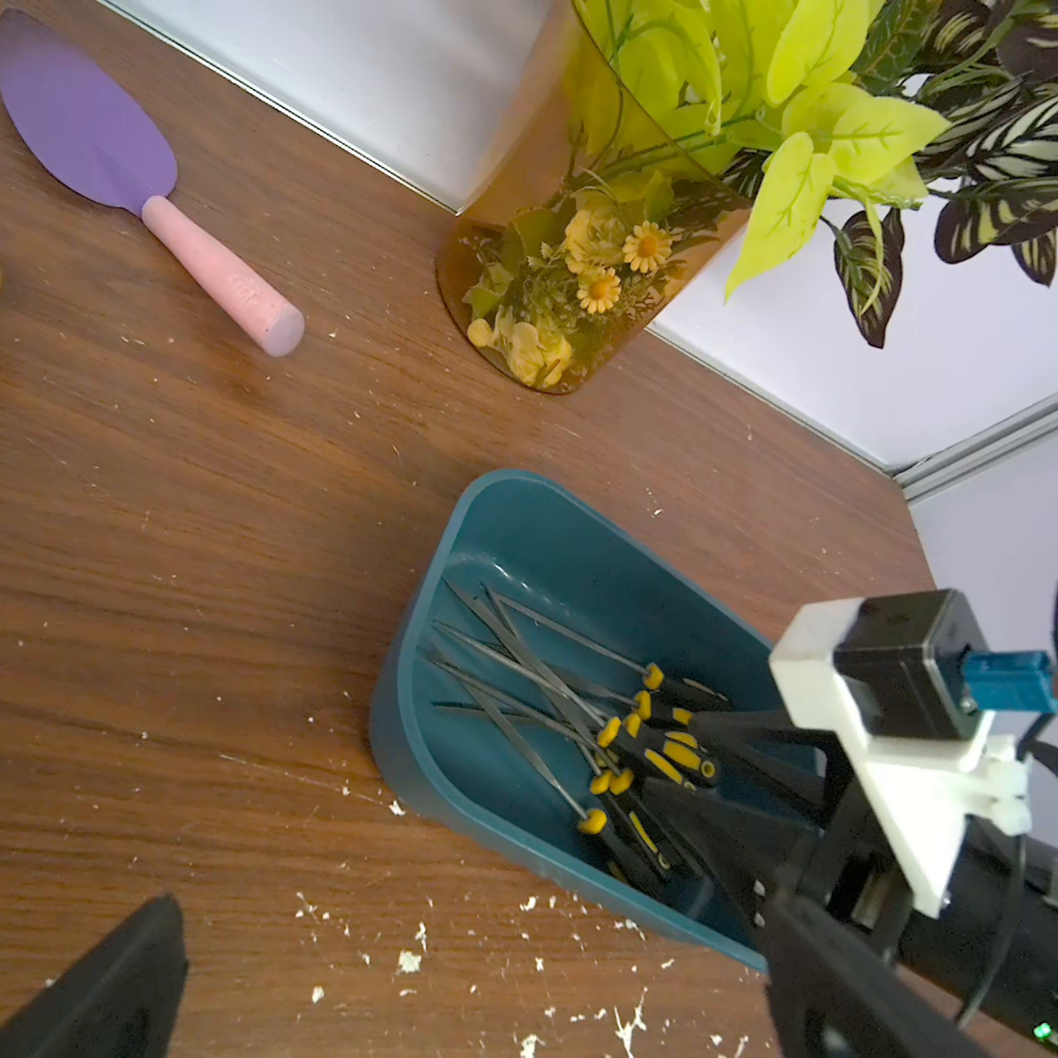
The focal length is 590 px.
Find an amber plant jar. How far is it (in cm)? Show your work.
Location: (598, 218)
Edges: (446, 304), (649, 116)
Size in the image = sqrt((649 - 446)**2 + (304 - 116)**2) = 277 px
Real size ~ 16.2 cm
Distance from the camera = focal length * real size / size in the image = 590 * 16.2 / 277 = 34.5 cm
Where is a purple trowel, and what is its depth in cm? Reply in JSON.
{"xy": [92, 137], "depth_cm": 31.4}
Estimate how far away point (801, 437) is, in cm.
64.2
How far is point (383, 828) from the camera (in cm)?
26.4
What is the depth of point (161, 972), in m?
0.090
